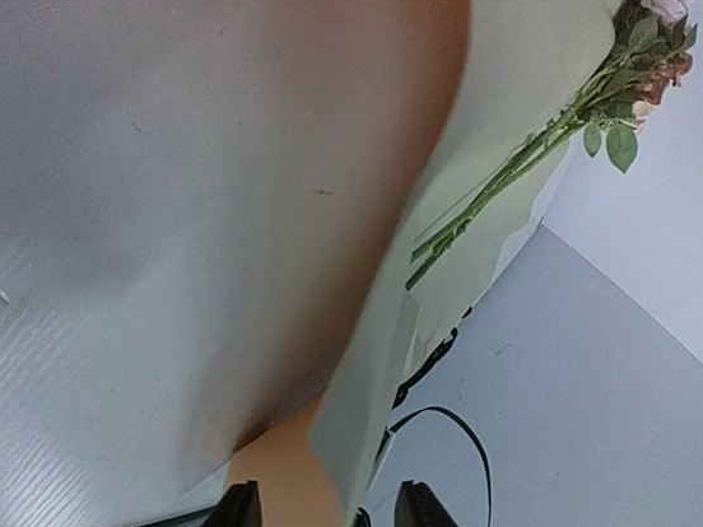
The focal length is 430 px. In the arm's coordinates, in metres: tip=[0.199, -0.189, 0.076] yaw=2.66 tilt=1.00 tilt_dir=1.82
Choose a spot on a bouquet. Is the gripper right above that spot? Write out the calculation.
Bouquet: pixel (648, 59)
Going straight down, the gripper lands at: (147, 298)
Offset right in the picture ≈ 0.425 m
Offset up in the picture ≈ -0.067 m, after correcting for the viewing angle (in raw pixels, the point is above the landing spot)
Picture right, in the arm's axes = (cos(yaw), sin(yaw)) = (cos(2.66), sin(2.66)) = (-0.886, 0.463)
Picture up, in the arm's axes = (-sin(yaw), cos(yaw)) = (-0.463, -0.886)
Move = offset right * picture right + offset up * picture up = 0.425 * (-0.886, 0.463) + (-0.067) * (-0.463, -0.886) = (-0.346, 0.256) m
Target = tip + move = (0.199, -0.189) + (-0.346, 0.256) = (-0.147, 0.067) m
Distance to move = sqrt((-0.346)^2 + 0.256^2) = 0.430 m
Lined up (within 0.02 m)? 0.430 >= 0.02, so no
